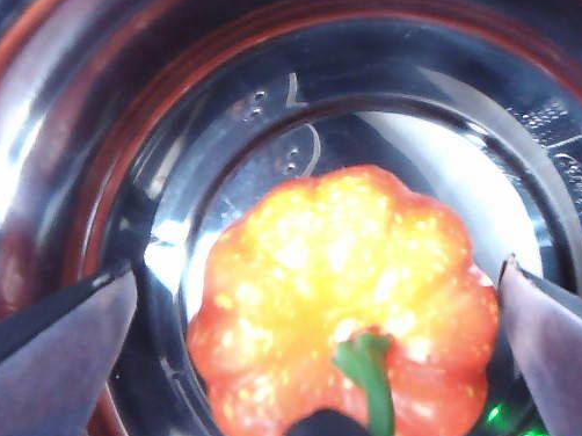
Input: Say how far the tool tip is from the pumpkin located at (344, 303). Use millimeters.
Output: 18 millimeters
